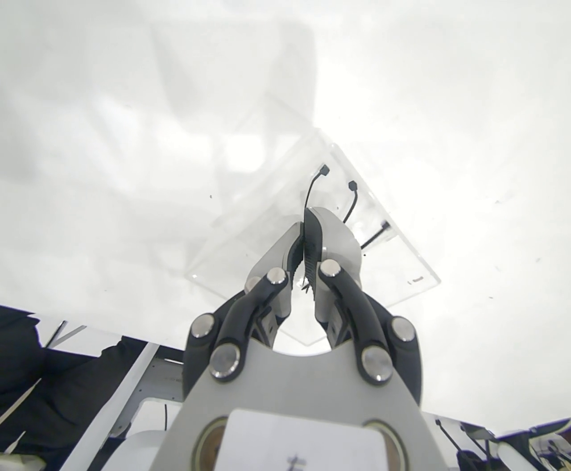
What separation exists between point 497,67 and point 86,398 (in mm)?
1012

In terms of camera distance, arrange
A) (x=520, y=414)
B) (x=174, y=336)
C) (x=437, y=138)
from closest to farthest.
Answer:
1. (x=437, y=138)
2. (x=174, y=336)
3. (x=520, y=414)

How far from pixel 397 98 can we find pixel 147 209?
154 mm

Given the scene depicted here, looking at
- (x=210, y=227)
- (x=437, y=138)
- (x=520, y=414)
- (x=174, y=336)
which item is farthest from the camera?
(x=520, y=414)

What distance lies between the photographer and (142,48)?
0.275 ft

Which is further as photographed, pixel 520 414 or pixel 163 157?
pixel 520 414

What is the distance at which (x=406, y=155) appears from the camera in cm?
10.9

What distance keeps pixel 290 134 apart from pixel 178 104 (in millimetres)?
55

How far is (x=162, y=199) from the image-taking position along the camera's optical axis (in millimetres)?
120

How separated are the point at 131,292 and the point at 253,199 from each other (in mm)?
139

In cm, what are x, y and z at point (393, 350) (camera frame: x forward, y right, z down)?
(6.3, 2.9, 4.1)

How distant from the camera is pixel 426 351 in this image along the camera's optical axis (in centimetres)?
22.4

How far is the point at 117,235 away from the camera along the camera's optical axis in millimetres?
134

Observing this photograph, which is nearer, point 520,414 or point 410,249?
point 410,249

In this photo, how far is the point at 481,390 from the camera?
28.9 cm

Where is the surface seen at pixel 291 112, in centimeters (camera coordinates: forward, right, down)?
(9.7, -0.5, -5.3)

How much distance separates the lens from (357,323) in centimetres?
6.8

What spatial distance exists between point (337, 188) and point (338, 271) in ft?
0.177

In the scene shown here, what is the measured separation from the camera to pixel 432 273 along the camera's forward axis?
0.159m

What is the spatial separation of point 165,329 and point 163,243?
0.112 m

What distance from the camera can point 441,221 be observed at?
133mm

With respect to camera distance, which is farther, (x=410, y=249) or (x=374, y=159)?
(x=410, y=249)

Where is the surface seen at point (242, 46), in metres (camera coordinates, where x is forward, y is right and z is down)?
(0.084, -0.025, -0.073)
